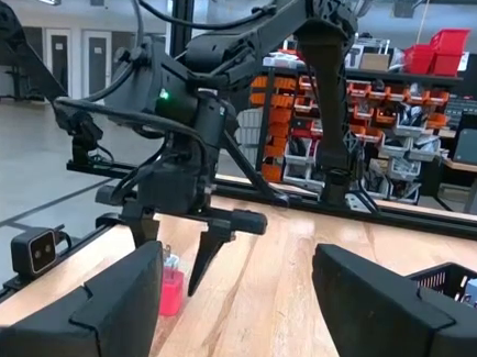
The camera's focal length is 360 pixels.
The forward offset of the basket at (445, 278) from the gripper's fingertips along the tool axis is 27.7 cm.
The off-center distance of the basket at (445, 278) from the gripper centerline is 29.3 cm right.
Aiming the end effector at the basket at (445, 278) requires, in the camera image, a move down.
